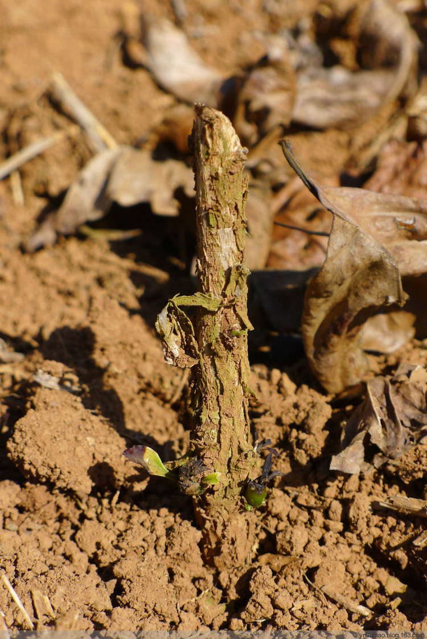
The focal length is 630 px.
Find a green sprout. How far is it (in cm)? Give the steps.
Pixel: (181, 475)
Opposite edges: (124, 451), (217, 483)
Span in the image = √((217 - 124)² + (483 - 451)²) = 98 px
Actual span ≈ 2.6 cm
Distance = focal length × actual span / span in the image = 630 × 2.6 / 98 = 16.7 cm
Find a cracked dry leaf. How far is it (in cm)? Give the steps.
Pixel: (345, 287)
Opposite edges: (339, 392), (347, 189)
Span in the image = √((347 - 339)² + (392 - 189)²) = 203 px
Actual span ≈ 6.2 cm
Distance = focal length × actual span / span in the image = 630 × 6.2 / 203 = 19.2 cm
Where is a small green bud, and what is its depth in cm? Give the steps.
Pixel: (149, 461)
Opposite edges: (128, 448), (177, 479)
Span in the image = √((177 - 128)² + (479 - 448)²) = 58 px
Actual span ≈ 1.5 cm
Distance = focal length × actual span / span in the image = 630 × 1.5 / 58 = 16.3 cm
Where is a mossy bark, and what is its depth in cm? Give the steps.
Pixel: (218, 341)
Opposite edges: (214, 111), (221, 568)
Span in the image = √((221 - 214)² + (568 - 111)²) = 457 px
Actual span ≈ 11.7 cm
Distance = focal length × actual span / span in the image = 630 × 11.7 / 457 = 16.1 cm
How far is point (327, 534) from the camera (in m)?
0.183
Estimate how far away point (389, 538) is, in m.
0.179
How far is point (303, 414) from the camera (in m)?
0.205
